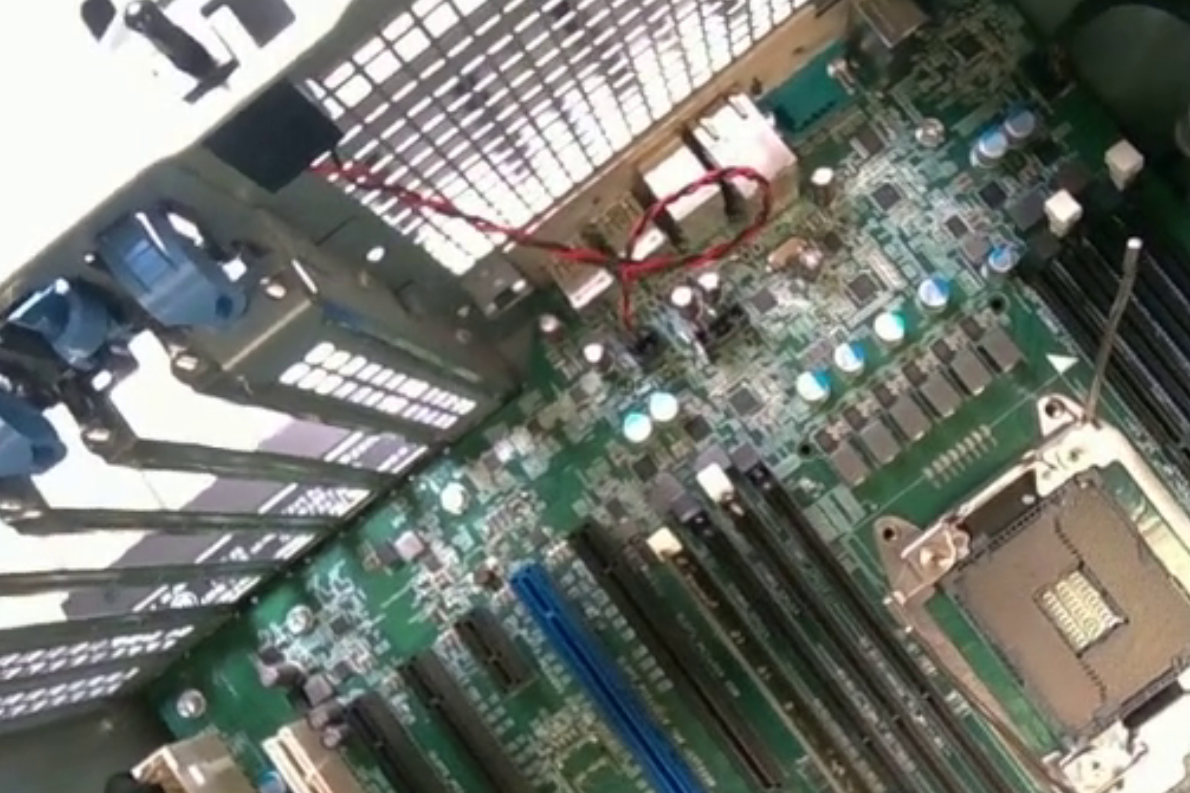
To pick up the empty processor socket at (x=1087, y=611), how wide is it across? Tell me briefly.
It's about 4.8 cm across.
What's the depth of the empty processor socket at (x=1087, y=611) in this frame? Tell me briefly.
Estimated at 25.2 cm.
